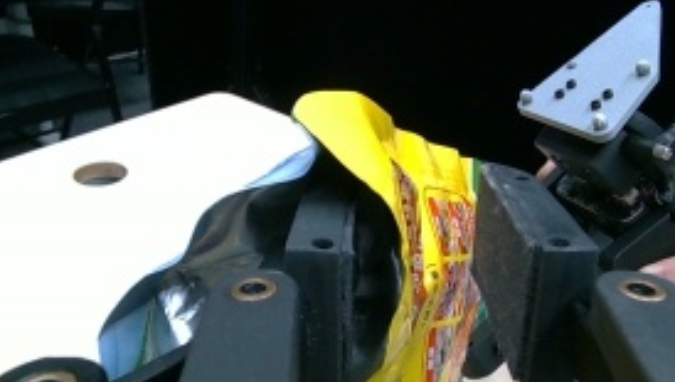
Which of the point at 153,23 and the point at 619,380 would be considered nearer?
the point at 619,380

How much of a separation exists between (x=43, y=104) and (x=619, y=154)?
126.1 cm

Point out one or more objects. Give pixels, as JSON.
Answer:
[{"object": "bag", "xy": [422, 247]}]

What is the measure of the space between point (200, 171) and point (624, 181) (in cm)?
45.3

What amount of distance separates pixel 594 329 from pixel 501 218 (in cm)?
2.8

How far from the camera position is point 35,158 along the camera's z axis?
57.4cm

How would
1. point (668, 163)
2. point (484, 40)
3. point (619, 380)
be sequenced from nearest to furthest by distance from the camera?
point (619, 380) < point (668, 163) < point (484, 40)

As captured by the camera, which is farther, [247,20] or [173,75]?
[173,75]

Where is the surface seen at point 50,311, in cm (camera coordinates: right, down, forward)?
(-20.4, 8.7, 39.6)

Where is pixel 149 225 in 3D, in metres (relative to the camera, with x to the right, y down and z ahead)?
(-0.167, 0.031, 0.493)

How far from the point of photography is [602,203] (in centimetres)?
23.5

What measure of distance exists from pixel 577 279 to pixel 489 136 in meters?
1.02

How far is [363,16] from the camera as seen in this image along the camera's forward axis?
117.5cm

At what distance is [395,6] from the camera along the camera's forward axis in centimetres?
111.1

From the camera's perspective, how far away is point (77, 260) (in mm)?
444

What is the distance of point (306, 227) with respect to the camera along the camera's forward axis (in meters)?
0.09

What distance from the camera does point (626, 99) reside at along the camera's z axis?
203 millimetres

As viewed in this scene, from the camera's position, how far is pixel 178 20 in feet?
4.98
